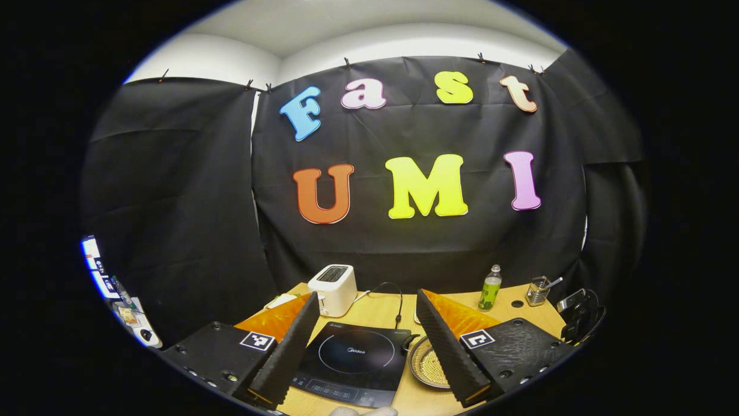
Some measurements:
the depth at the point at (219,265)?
Roughly 66.3 centimeters.

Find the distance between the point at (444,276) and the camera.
Roughly 74.8 centimeters.

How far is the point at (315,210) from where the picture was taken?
Roughly 85.6 centimeters.

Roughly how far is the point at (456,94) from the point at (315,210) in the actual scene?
Roughly 92.8 centimeters.

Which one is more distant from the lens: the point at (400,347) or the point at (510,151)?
The point at (510,151).

